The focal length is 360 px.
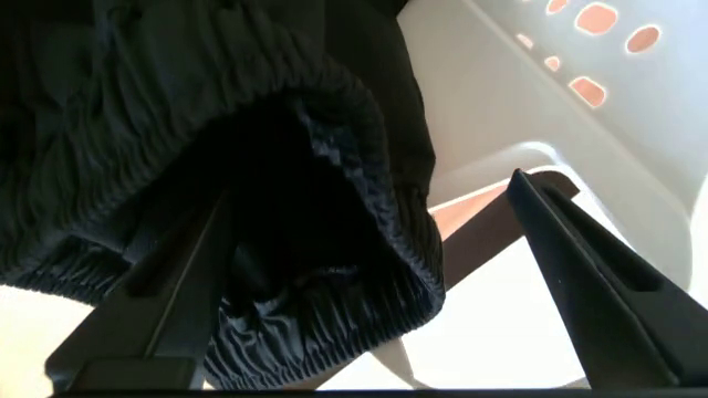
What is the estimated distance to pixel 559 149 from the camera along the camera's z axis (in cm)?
19.9

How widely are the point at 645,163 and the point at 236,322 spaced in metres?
0.21

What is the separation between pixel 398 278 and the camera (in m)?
0.14

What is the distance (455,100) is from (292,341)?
177 millimetres

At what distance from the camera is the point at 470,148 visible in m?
0.22

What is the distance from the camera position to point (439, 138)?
228 mm

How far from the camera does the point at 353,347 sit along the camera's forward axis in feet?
0.48

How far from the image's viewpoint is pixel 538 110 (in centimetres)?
21.1

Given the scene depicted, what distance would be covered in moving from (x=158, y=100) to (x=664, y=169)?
0.723 ft

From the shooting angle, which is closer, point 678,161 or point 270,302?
point 270,302

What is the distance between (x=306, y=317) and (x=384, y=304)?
1.24 inches

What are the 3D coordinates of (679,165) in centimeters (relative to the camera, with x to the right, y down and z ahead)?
(15.7, -1.6, 17.2)

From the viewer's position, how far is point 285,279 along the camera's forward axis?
0.467ft

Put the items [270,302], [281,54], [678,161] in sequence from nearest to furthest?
[281,54], [270,302], [678,161]

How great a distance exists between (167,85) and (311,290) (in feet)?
0.30

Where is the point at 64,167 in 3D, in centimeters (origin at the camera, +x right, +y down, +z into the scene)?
(-7.9, -0.8, 9.6)

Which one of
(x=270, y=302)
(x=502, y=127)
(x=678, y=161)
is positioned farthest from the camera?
(x=502, y=127)

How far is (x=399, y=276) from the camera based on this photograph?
0.469ft

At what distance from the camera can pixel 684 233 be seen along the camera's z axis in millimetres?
160

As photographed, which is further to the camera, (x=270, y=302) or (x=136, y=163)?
(x=270, y=302)

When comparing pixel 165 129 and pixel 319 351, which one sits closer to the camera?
pixel 165 129

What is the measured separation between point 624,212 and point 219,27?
0.663ft

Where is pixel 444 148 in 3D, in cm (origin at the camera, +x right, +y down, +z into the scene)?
(5.6, -3.1, 22.4)
